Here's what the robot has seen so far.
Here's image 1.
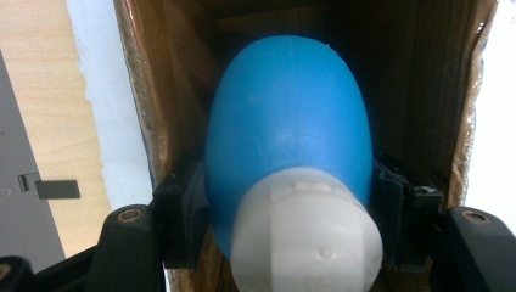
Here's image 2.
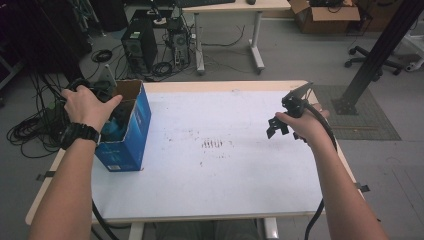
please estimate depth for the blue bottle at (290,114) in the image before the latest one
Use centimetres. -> ~7.4 cm
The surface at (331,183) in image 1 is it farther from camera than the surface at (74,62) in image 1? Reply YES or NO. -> NO
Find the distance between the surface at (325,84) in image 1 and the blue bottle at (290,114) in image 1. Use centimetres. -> ~1.6 cm
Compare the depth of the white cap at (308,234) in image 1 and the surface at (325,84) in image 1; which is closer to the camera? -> The white cap at (308,234) in image 1
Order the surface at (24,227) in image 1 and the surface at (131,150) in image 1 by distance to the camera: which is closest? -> The surface at (131,150) in image 1
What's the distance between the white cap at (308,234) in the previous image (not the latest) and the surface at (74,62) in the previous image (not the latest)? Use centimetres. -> ~26.6 cm
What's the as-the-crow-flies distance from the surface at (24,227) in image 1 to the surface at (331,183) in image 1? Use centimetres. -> ~37.1 cm
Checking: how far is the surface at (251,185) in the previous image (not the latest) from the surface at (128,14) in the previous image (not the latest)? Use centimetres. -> ~5.5 cm
